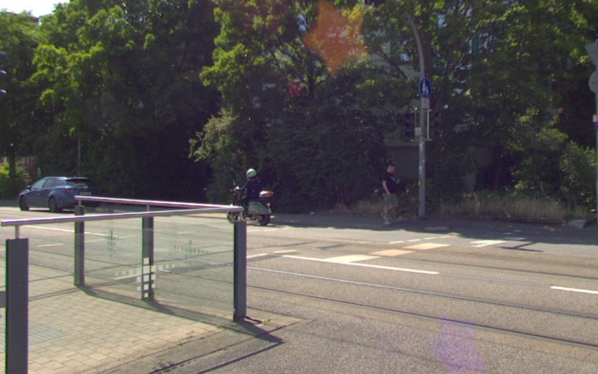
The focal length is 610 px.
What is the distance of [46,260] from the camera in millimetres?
9155

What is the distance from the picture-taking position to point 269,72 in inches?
831

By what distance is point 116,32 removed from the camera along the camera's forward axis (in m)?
28.2

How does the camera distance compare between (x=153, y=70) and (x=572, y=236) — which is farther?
(x=153, y=70)

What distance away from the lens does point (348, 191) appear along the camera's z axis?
73.2 ft

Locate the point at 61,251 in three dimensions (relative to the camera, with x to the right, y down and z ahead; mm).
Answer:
(-3840, 1004, 10079)

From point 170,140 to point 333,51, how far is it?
1300 centimetres

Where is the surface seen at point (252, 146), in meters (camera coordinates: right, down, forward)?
(-1.87, -1.60, 24.38)

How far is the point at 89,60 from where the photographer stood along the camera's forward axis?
29.1 metres

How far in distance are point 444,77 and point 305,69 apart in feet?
22.8

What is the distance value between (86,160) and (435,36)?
1963 centimetres

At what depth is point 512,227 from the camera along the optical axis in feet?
50.4

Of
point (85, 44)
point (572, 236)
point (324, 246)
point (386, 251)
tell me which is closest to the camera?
point (386, 251)

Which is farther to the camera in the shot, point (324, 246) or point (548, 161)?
point (548, 161)

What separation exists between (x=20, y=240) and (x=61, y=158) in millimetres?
22988

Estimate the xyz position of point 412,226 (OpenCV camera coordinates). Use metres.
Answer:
(3.08, 1.03, 16.40)

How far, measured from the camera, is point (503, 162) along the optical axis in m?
24.1

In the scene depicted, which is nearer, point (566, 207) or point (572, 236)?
point (572, 236)

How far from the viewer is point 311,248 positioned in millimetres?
10088

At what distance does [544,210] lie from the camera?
53.0 ft

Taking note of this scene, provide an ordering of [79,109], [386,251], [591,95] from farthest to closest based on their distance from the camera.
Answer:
[79,109] → [591,95] → [386,251]

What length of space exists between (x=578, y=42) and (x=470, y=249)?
33.6 feet

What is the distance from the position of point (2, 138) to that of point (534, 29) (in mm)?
33662
